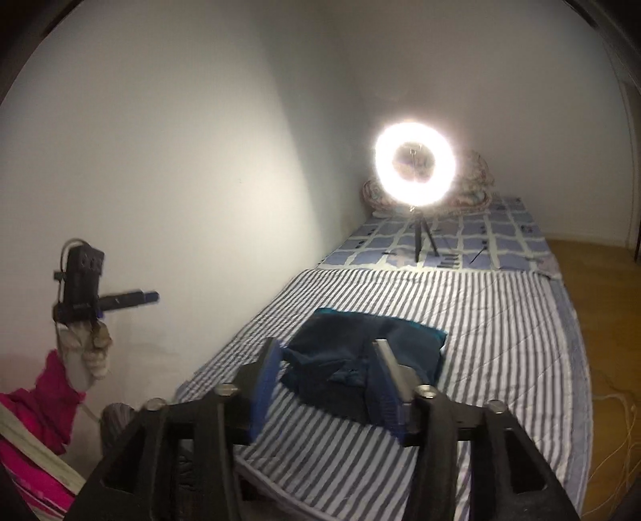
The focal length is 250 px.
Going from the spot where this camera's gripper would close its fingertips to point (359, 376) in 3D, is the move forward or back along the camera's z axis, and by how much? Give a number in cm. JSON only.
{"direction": "forward", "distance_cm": 27.5}

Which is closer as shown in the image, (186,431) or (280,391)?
(186,431)

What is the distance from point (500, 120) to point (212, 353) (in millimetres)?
2003

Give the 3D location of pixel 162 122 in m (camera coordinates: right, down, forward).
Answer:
(-0.453, -0.443, 0.487)

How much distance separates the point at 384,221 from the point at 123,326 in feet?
4.259

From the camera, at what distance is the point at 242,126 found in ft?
2.376

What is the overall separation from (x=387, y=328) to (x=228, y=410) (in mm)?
427

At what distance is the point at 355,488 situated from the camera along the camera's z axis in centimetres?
29.4

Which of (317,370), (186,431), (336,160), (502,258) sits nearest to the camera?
(186,431)

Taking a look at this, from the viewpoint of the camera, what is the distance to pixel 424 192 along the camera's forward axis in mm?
757

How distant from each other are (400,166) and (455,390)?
72.9 centimetres

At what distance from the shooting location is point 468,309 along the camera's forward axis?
1.880 feet

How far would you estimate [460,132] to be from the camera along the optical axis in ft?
4.053

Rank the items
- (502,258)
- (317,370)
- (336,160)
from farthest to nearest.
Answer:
(336,160)
(502,258)
(317,370)

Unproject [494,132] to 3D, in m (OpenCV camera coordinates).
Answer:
(1.135, -0.958, 1.110)

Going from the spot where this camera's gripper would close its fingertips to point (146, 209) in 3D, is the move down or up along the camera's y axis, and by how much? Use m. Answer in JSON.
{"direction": "up", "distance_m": 0.216}

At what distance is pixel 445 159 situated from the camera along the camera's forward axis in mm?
677

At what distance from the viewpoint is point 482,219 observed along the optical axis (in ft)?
3.385

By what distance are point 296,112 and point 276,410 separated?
3.708ft

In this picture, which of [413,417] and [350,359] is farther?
[350,359]

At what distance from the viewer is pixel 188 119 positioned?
554 mm

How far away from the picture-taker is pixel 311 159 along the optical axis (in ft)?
3.408

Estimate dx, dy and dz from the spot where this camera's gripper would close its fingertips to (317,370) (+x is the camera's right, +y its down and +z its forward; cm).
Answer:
(-0.9, 13.8, 31.4)

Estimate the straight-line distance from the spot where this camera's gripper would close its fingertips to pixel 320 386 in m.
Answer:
0.353

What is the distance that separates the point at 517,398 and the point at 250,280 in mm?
833

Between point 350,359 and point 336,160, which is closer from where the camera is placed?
point 350,359

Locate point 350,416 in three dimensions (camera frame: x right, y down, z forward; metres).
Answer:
(0.055, 0.269, 0.425)
